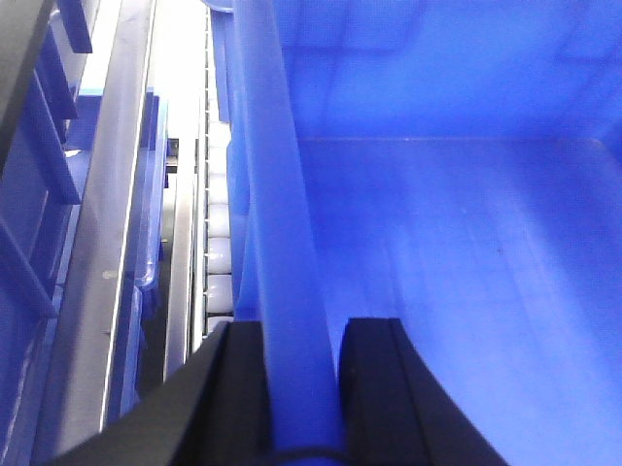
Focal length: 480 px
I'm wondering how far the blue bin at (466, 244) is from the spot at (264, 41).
9.1 inches

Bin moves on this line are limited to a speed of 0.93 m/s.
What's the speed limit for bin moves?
The speed limit is 0.93 m/s.

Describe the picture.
Black gripper fingers are at the rim of an empty-looking blue plastic bin, with metal rails and a strip of pale rollers to the left.

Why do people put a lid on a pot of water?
A lid keeps heat in, so the water boils sooner.

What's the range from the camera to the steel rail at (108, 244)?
14.4 inches

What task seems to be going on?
Gripping a blue bin's rim

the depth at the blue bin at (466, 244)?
13.1 inches

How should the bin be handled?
Grip its rim firmly and keep it level while moving it.

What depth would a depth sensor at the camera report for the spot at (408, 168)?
13.9 inches

